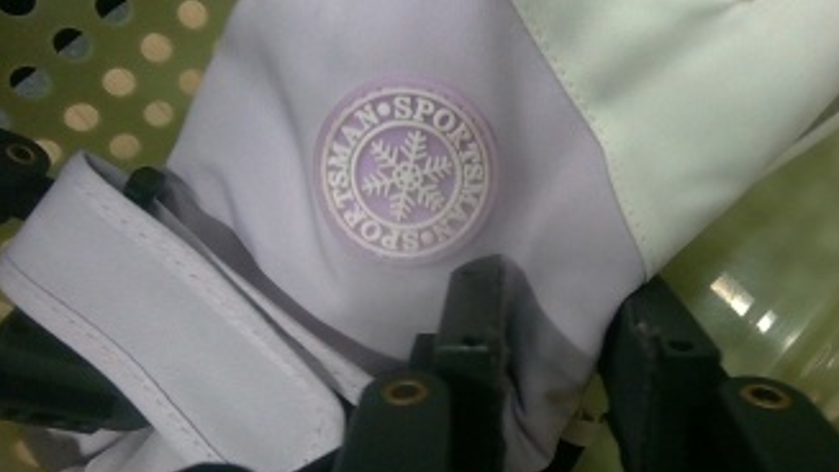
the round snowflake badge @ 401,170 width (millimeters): 27
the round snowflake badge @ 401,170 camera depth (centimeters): 8.6
